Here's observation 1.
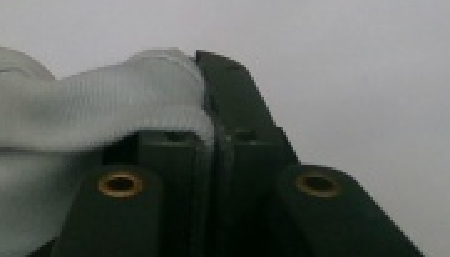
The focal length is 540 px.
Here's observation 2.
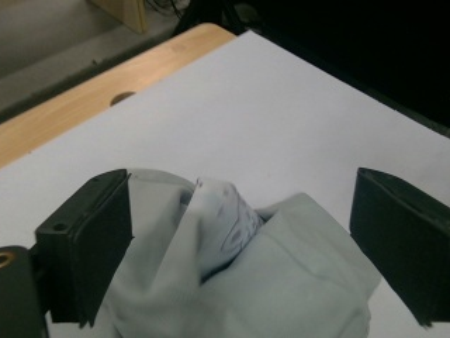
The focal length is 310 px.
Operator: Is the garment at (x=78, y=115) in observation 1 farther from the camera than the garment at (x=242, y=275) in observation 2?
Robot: Nope.
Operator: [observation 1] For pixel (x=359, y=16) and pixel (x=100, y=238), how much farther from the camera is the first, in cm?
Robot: About 34.0 centimeters.
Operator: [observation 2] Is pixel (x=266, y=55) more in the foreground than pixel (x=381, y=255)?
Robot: Nope.
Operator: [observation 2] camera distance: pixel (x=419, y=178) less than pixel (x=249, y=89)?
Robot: Yep.
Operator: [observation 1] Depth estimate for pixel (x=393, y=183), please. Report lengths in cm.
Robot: About 37.9 centimeters.
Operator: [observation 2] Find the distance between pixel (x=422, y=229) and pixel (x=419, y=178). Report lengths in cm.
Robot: About 34.3 centimeters.
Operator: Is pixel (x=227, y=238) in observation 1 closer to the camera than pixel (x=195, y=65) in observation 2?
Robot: Yep.
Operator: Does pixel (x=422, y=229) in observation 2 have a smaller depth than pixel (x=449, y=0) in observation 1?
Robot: Yep.
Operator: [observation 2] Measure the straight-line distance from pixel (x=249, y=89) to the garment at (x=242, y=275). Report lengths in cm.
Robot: About 28.3 centimeters.
